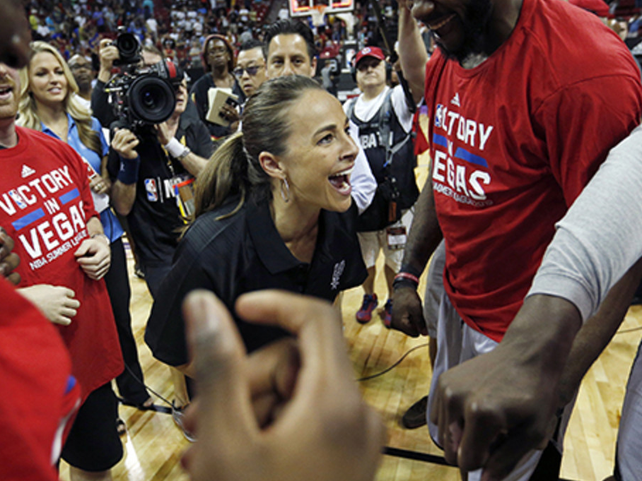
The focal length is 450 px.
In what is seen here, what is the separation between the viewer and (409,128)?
297cm

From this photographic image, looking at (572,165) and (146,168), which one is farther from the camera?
(146,168)

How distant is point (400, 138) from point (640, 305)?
234 centimetres

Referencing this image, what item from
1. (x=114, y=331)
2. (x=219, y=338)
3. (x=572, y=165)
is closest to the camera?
(x=219, y=338)

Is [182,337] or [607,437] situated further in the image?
[607,437]

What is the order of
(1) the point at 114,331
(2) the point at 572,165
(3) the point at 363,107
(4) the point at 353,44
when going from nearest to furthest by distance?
(2) the point at 572,165
(1) the point at 114,331
(3) the point at 363,107
(4) the point at 353,44

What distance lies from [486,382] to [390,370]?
2494mm

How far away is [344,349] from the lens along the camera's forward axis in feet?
1.25

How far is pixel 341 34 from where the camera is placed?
15.4 meters

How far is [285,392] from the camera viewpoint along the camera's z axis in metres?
0.38

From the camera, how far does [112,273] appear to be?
233 cm

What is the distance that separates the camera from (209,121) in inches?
134

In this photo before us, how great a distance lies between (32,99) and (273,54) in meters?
1.41

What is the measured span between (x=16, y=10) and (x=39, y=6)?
24020 millimetres

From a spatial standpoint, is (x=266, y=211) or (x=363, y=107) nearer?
(x=266, y=211)

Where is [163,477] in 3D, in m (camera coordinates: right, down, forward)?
(-0.77, 1.17, 2.30)

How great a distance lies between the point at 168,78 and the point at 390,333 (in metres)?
2.26

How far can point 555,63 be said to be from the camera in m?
1.10

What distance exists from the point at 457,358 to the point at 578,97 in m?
1.11

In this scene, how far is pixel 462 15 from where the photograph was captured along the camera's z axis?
122 cm

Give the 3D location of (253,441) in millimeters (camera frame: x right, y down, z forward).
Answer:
(-46, 138, 316)

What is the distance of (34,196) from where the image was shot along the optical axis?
5.10 ft

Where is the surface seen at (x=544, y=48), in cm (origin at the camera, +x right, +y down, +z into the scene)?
(59, -51, 113)
